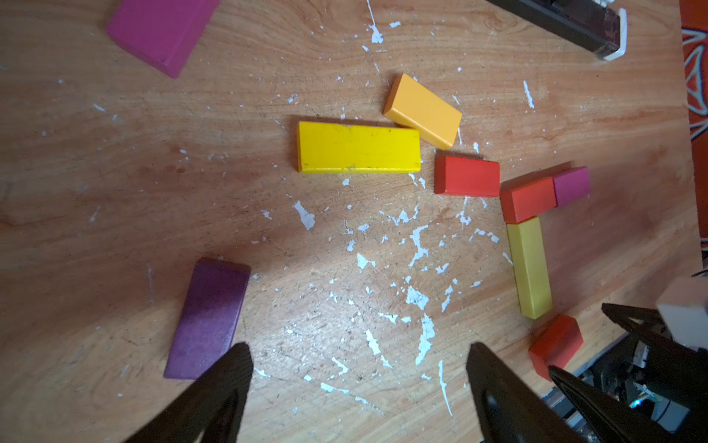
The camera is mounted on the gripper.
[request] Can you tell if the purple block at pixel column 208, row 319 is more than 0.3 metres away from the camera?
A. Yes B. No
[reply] B. No
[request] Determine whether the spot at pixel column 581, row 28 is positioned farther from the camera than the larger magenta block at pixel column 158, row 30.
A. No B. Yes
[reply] B. Yes
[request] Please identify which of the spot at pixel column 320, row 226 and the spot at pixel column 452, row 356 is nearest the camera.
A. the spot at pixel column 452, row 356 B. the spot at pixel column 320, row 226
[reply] B. the spot at pixel column 320, row 226
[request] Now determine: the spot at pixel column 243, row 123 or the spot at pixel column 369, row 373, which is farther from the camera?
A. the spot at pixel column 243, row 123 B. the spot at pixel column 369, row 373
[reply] B. the spot at pixel column 369, row 373
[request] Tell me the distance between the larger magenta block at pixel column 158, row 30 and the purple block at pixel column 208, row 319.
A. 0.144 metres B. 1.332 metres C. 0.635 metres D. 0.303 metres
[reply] A. 0.144 metres
